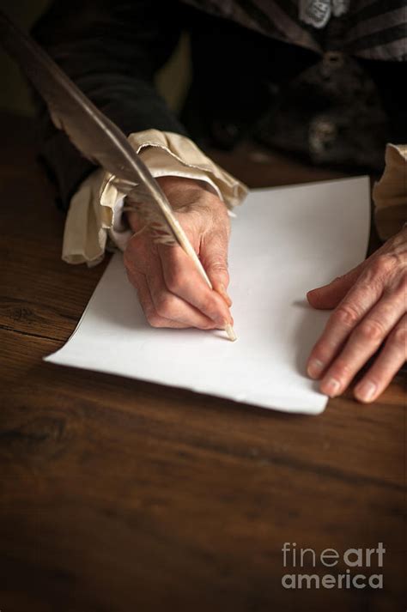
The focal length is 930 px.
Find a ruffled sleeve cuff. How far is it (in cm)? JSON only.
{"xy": [109, 200], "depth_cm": 76.2}
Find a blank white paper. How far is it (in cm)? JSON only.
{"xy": [260, 306], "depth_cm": 72.7}
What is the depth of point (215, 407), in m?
0.652
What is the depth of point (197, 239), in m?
0.733
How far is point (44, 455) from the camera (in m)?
0.630
